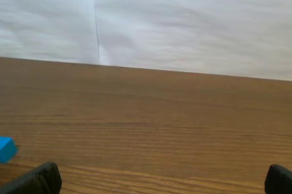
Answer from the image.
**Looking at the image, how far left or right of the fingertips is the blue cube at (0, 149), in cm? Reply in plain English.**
Taken left-right from the claw, the blue cube at (0, 149) is located 23.3 centimetres left.

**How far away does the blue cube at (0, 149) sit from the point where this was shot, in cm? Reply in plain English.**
The blue cube at (0, 149) is at a depth of 30.5 centimetres.

